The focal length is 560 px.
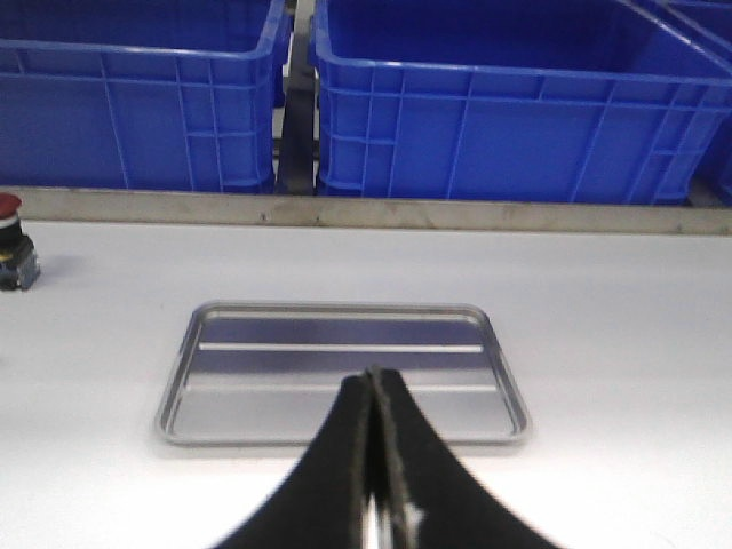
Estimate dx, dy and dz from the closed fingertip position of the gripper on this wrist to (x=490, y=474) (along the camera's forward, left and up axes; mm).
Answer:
(226, -74, -97)

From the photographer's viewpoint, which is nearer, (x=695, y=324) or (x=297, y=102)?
(x=695, y=324)

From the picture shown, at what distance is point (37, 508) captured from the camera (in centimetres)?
30.3

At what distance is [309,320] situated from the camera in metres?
0.455

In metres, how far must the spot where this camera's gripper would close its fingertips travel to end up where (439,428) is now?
0.266

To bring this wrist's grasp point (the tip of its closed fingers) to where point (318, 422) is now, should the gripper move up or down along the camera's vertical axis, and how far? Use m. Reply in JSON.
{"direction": "down", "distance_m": 0.072}

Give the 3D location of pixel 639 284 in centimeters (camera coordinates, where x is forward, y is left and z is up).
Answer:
(53.8, -26.3, -2.2)

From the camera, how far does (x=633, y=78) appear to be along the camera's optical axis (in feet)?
1.713

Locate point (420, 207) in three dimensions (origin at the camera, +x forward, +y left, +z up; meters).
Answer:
(0.598, -0.062, 0.057)

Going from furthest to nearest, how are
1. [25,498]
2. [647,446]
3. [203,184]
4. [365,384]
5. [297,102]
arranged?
[297,102], [203,184], [647,446], [25,498], [365,384]

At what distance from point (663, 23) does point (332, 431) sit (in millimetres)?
778

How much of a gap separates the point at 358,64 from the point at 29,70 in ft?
0.949

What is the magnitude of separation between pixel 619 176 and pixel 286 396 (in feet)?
1.401

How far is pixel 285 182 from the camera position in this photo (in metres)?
0.605

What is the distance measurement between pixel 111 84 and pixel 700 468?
1.789 ft

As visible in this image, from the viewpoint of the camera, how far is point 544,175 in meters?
0.593

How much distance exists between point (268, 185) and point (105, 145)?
15.9 cm

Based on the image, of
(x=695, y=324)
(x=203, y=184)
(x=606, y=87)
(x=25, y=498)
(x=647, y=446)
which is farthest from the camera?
(x=203, y=184)

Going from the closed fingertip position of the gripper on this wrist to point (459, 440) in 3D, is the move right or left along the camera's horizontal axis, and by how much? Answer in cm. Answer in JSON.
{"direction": "right", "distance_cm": 5.8}

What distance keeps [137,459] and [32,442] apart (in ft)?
0.219

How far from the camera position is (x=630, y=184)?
603 millimetres

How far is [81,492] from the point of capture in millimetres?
313

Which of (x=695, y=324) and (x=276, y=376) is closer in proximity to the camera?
(x=276, y=376)

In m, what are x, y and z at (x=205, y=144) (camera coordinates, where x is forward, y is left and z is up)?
(0.552, 0.153, 0.114)

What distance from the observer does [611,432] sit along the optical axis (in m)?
0.377

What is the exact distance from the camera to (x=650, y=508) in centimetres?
32.9

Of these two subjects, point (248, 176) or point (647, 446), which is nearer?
point (647, 446)
